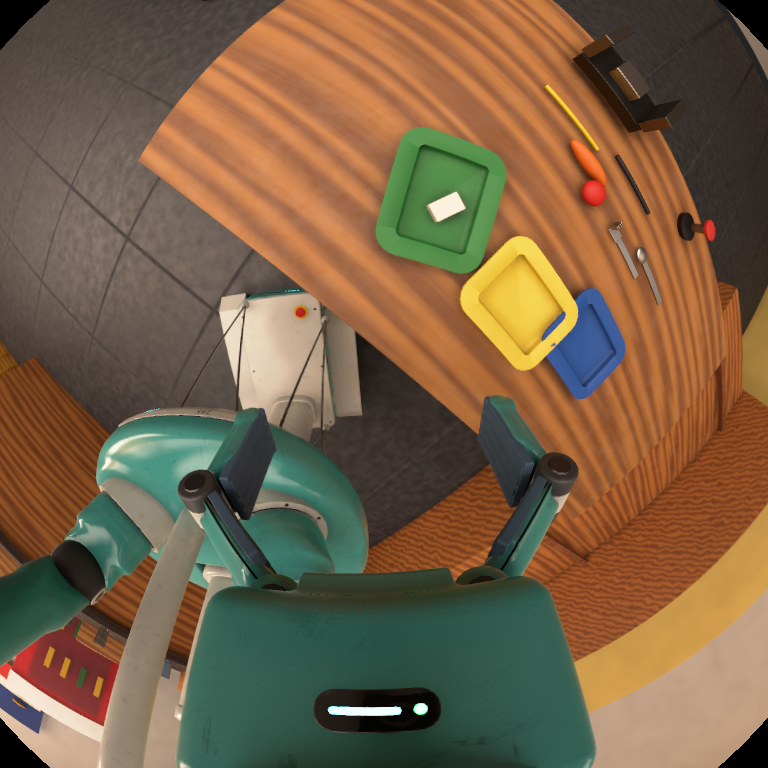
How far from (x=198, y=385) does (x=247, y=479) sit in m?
1.45

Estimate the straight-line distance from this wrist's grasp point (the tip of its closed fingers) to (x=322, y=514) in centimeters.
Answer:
31.6

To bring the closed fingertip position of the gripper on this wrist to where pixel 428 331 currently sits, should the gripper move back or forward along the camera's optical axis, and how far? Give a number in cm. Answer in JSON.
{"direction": "forward", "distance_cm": 36.6}

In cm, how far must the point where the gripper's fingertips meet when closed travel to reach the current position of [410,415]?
130.9

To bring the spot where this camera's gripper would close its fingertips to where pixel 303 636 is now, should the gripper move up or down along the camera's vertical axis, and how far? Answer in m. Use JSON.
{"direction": "down", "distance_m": 0.025}

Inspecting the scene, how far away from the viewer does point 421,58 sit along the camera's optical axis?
0.28 metres

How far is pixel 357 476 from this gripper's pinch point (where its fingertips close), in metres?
1.54

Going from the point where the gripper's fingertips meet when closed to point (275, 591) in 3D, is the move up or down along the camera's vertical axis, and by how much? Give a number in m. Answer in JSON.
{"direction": "down", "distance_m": 0.023}

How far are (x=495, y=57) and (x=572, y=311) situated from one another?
487 millimetres

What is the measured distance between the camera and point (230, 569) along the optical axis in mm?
69

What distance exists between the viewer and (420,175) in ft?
1.25

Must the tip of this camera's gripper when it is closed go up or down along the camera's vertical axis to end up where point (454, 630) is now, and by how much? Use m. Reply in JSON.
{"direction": "down", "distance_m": 0.023}

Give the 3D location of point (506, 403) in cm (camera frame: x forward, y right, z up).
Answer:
(12.1, 5.1, -0.8)

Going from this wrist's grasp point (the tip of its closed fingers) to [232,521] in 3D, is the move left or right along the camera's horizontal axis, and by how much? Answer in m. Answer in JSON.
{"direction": "left", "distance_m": 0.040}

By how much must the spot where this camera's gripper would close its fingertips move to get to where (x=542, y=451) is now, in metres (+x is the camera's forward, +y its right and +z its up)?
(-0.039, 0.060, -0.006)

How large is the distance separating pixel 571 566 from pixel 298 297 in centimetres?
222.8

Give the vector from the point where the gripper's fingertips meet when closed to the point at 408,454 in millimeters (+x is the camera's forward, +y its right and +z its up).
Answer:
(1404, 129, -343)

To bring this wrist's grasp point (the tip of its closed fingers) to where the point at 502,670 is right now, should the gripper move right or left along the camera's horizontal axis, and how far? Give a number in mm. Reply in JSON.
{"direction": "right", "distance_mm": 23}

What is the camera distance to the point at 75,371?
3.863ft

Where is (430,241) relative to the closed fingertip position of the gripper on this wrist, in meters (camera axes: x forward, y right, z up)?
(0.294, 0.075, 0.235)
